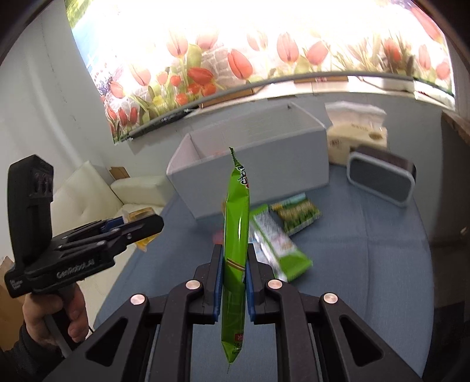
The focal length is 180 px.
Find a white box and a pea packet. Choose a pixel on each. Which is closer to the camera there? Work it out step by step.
White box: at (279, 143), depth ≈ 26.6 cm
Pea packet: at (237, 206), depth ≈ 11.0 cm
Comparison: 11.0 < 26.6
Answer: pea packet
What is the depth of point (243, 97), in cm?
55.4
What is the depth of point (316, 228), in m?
0.26
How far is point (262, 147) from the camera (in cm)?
27.1
